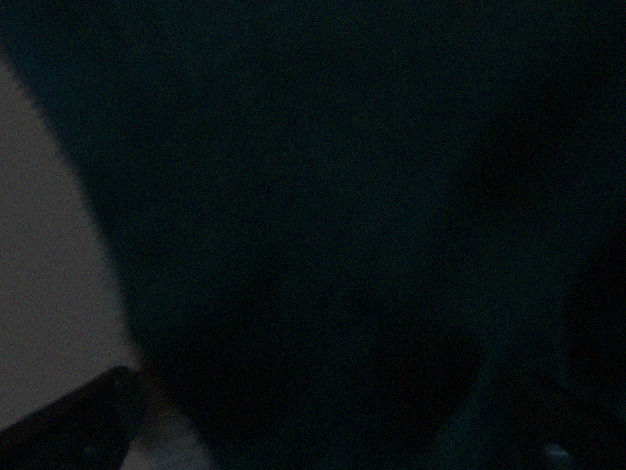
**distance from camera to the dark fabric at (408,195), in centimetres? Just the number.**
10.8

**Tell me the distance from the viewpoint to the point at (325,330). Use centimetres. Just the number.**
10.5

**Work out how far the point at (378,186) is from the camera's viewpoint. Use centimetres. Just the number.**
10.7

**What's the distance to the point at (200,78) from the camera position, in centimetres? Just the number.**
10.0

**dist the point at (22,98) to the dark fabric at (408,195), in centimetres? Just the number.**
9.3

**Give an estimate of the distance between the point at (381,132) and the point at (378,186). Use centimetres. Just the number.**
1.4

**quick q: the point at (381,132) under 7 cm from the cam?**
no

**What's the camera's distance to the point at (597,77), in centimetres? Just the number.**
11.2

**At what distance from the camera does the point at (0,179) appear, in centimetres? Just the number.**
9.6

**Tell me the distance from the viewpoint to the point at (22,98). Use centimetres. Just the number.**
9.7

